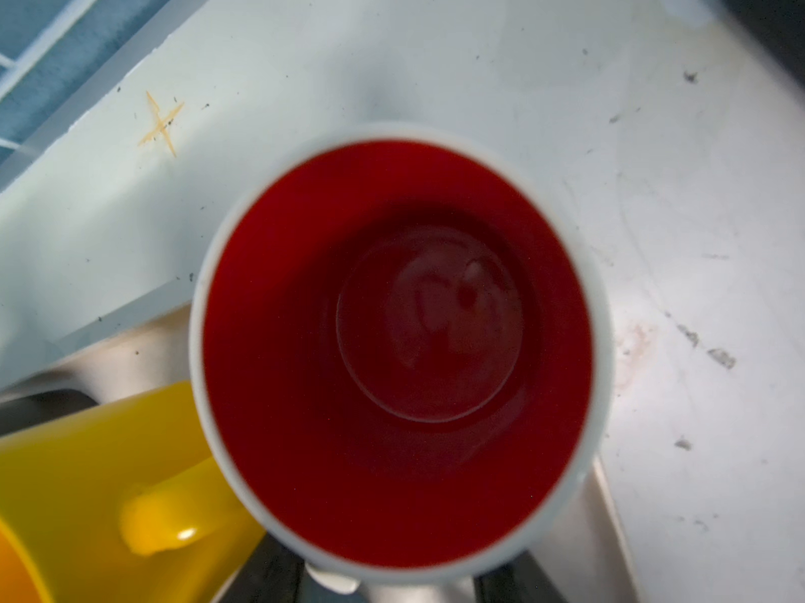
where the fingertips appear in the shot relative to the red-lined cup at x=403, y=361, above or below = Below.
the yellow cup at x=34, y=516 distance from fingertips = 8 centimeters.
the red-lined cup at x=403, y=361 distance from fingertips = 6 centimeters.
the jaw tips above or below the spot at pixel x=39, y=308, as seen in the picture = Below.
